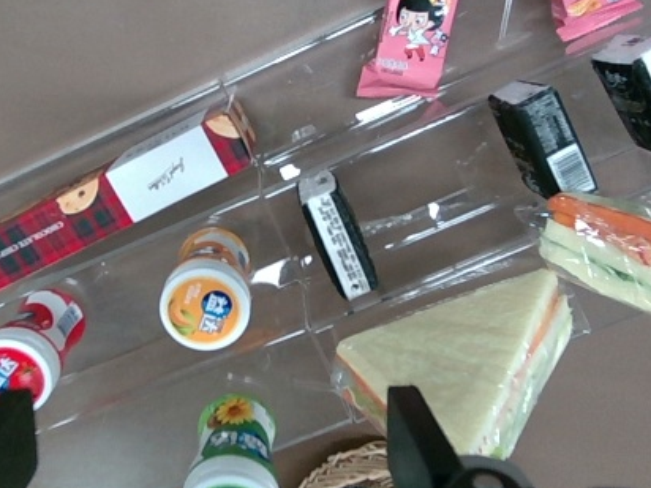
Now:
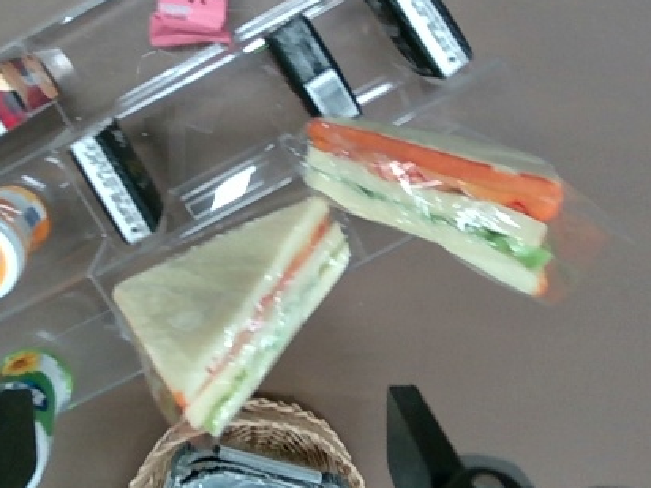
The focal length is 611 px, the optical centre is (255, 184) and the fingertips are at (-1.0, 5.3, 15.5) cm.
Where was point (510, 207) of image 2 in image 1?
out of view
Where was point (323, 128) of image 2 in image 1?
[569, 204]
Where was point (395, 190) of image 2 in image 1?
out of view
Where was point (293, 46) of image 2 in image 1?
[540, 118]
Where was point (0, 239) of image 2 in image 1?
[236, 289]
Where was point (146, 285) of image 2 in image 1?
[378, 345]
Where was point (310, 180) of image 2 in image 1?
[547, 253]
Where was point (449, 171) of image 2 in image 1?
out of view
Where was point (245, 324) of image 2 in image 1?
[505, 399]
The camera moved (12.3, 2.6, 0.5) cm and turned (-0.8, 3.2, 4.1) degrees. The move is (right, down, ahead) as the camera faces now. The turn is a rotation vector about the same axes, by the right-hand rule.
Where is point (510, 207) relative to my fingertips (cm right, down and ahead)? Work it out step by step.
Match in image 1: out of view, so can't triangulate
Estimated depth: about 29.0 cm
Right of the camera = (x - centre x) * depth / focal length = (510 - 255) * 29.0 / 611 = 12.1 cm
Down from the camera = (y - centre y) * depth / focal length = (207 - 184) * 29.0 / 611 = 1.1 cm
From the fingertips = (right, down, depth) - fingertips = (12.1, 1.1, 29.0) - (-1.0, 5.3, 15.5) = (13.1, -4.2, 13.5) cm
Is that point where the fingertips would close? no
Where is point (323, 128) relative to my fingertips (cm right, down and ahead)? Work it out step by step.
Match in image 1: (569, 204)
Lens distortion: small
Without the rotation = (569, 204) rotated by (0.8, -3.2, -4.1) degrees = (527, 174)
Shift in x = 527 - 323 = 204 px
Pixels from centre = 527 - 255 = 272 px
Depth = (focal length * move right - pixels from centre * move ahead) / shift = (611 * 12.3 - 272 * 0.5) / 204 = (7515.3 - 136) / 204 = 7379.3 / 204 = 36.2 cm
Right of the camera = (x - centre x) * depth / focal length = (323 - 255) * 36.2 / 611 = 4.0 cm
Down from the camera = (y - centre y) * depth / focal length = (128 - 184) * 36.2 / 611 = -3.3 cm
From the fingertips = (right, down, depth) - fingertips = (4.0, -3.3, 36.2) - (-1.0, 5.3, 15.5) = (5.0, -8.6, 20.7) cm
Is that point where the fingertips would close? no
